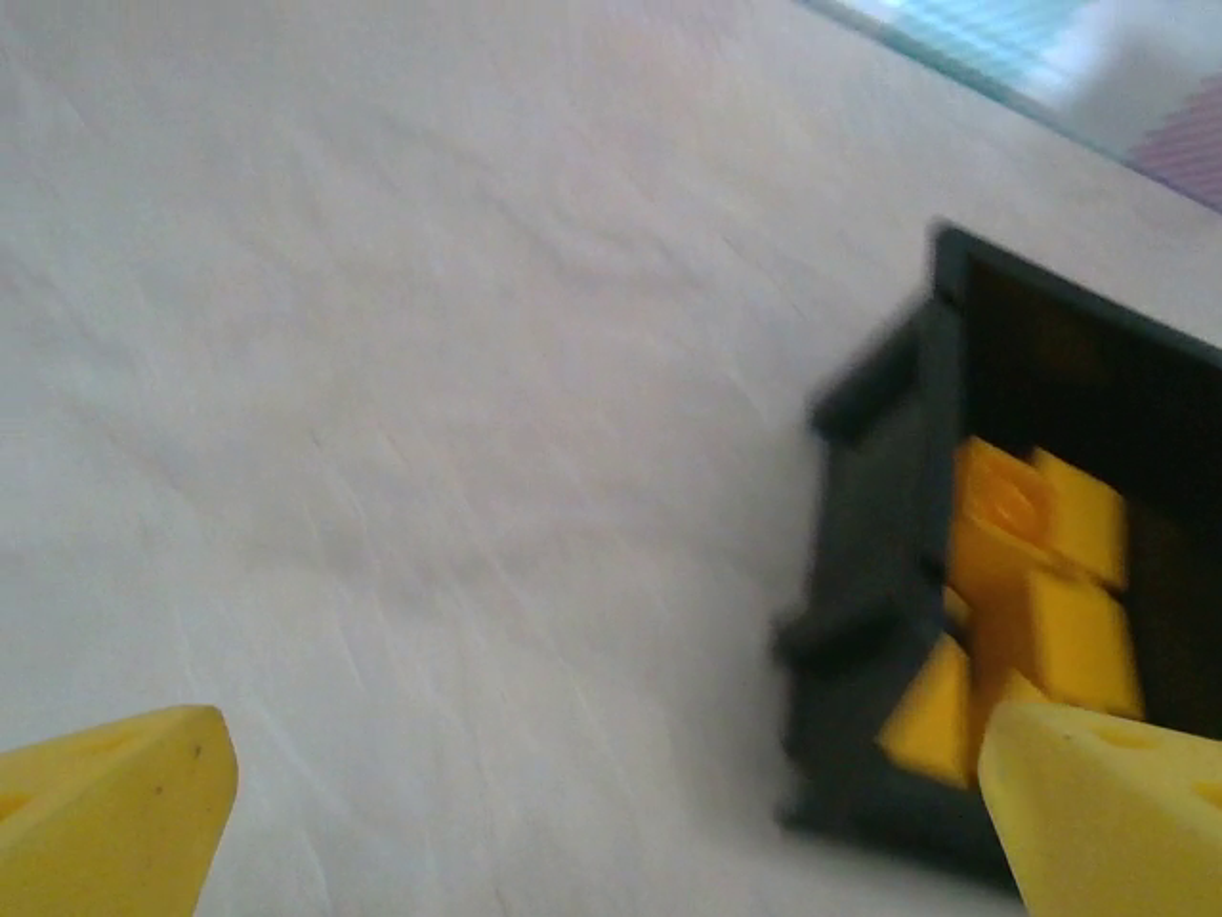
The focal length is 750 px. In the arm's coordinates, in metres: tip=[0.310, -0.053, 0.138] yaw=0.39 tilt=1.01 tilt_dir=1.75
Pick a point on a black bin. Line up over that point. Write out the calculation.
Black bin: at (1020, 362)
Spot straight below the gripper: (462, 820)
Error right in the image ≈ 0.177 m
Error up in the image ≈ 0.144 m
Image right, in the arm's axes = (cos(yaw), sin(yaw)) = (cos(0.39), sin(0.39)) = (0.925, 0.380)
Image up, in the arm's axes = (-sin(yaw), cos(yaw)) = (-0.380, 0.925)
Move = error right · image right + error up · image up = 0.177 · (0.925, 0.380) + 0.144 · (-0.380, 0.925) = (0.109, 0.200) m
Goal = tip + move = (0.310, -0.053) + (0.109, 0.200) = (0.419, 0.147) m
Length of the move = √(0.109² + 0.200²) = 0.228 m
Lined up before the move (within 0.02 m)? 0.228 ≥ 0.02, so no
